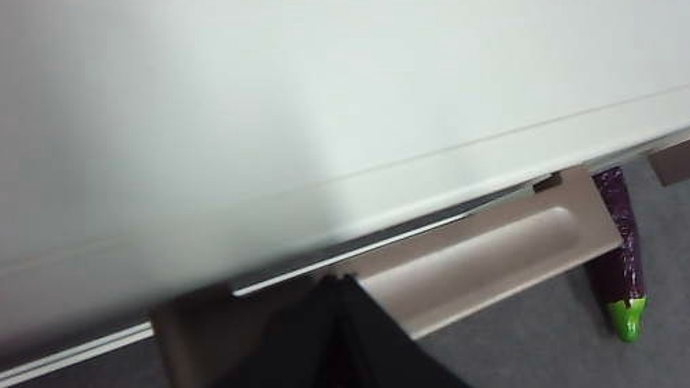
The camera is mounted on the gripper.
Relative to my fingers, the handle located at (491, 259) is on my right.
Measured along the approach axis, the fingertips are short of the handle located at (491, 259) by 0.038 m.
